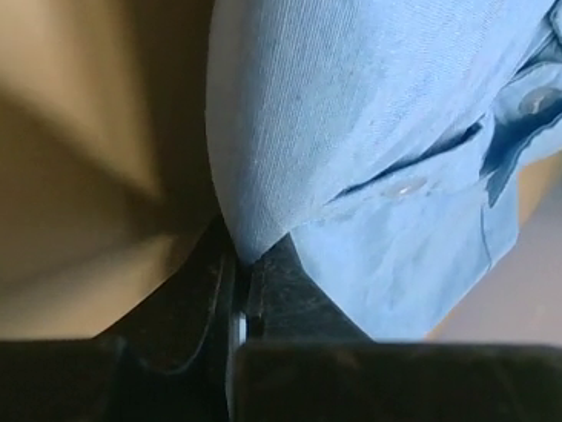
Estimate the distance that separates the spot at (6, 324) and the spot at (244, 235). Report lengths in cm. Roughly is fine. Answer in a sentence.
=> Taking depth into account, the spot at (6, 324) and the spot at (244, 235) are 5cm apart.
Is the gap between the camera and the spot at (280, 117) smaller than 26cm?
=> yes
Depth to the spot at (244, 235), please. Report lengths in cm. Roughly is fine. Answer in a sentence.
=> The spot at (244, 235) lies at roughly 13cm from the camera.
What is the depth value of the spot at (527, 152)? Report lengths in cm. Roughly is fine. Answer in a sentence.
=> The spot at (527, 152) is at a depth of 23cm.
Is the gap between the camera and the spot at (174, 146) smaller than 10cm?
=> no
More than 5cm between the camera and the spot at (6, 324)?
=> yes
